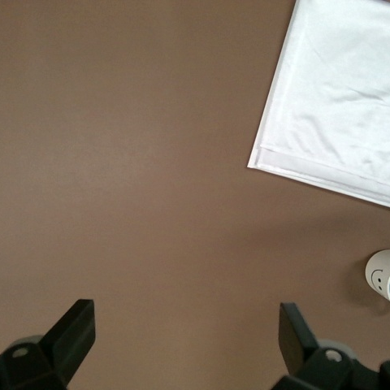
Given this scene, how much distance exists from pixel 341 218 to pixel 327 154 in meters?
0.126

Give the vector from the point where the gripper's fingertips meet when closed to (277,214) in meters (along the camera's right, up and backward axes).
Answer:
(0.162, 0.026, -0.435)

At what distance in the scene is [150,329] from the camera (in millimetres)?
624

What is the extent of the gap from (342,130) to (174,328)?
503 millimetres

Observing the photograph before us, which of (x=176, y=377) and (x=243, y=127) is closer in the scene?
(x=243, y=127)

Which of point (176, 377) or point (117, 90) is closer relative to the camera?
point (117, 90)

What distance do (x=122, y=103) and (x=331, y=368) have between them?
572 millimetres

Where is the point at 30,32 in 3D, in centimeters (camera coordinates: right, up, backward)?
(-30.0, 29.7, -58.7)

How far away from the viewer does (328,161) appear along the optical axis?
1.916 ft

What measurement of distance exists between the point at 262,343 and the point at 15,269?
50.8 cm

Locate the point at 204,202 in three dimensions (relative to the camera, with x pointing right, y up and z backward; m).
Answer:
(0.020, -0.015, -0.602)

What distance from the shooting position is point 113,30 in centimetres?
58.2

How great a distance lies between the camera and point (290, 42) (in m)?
0.573

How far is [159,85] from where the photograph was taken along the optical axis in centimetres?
58.8

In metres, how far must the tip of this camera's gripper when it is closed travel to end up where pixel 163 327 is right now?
0.504

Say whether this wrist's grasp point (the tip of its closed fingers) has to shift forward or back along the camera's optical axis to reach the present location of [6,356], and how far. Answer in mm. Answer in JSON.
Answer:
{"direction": "back", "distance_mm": 60}

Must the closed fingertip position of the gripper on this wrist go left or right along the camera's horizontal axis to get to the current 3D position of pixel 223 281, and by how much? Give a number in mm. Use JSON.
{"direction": "right", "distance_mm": 61}

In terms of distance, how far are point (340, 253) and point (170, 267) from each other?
1.086 ft

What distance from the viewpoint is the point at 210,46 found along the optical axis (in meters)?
0.580

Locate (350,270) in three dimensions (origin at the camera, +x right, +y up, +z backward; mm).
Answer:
(306, -150, -603)

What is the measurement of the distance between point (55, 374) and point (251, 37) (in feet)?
2.001

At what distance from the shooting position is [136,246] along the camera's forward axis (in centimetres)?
61.2

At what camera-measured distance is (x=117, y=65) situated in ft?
1.926

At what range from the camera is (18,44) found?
23.18 inches
